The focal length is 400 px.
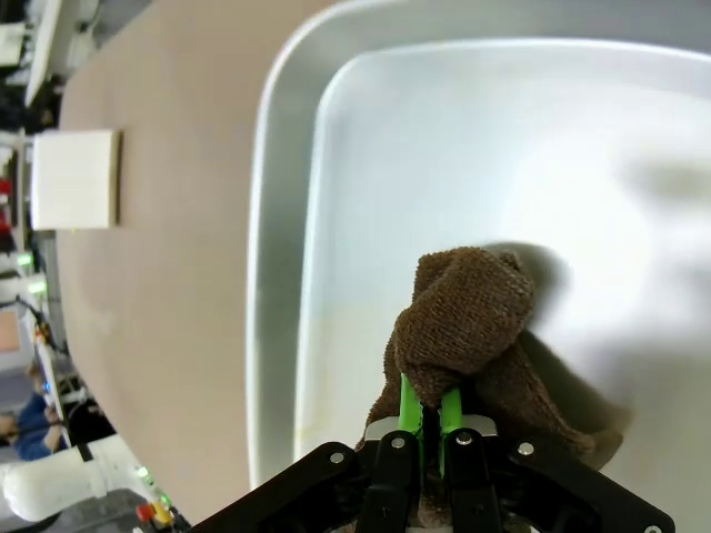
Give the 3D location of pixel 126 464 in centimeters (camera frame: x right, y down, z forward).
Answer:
(-44.7, 37.1, 66.6)

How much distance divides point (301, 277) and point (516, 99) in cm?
13.3

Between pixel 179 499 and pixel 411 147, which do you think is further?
pixel 179 499

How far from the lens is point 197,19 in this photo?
0.257 metres

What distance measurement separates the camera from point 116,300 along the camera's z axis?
1.390 ft

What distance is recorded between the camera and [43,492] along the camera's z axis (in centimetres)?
50.9

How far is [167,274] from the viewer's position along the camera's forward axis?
1.039 ft

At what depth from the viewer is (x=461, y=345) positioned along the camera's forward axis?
4.66 inches

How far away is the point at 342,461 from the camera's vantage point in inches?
3.68

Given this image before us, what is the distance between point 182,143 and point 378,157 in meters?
0.183

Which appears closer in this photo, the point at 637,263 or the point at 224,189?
the point at 637,263

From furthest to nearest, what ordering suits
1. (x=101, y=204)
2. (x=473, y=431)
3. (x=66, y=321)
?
(x=66, y=321), (x=101, y=204), (x=473, y=431)

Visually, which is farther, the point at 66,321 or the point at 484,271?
the point at 66,321

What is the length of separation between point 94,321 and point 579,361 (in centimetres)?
60.1

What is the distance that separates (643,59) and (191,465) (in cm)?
44.1

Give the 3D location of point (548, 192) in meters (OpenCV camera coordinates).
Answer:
(0.068, -0.030, 0.126)

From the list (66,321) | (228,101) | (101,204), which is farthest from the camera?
(66,321)

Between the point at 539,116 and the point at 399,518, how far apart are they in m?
0.131

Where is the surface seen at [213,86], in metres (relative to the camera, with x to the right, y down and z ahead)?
(-0.093, -0.132, 0.246)

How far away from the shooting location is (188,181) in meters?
0.277

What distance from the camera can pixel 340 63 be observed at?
173 mm

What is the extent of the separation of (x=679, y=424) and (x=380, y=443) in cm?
10.6

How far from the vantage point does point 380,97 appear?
165 mm
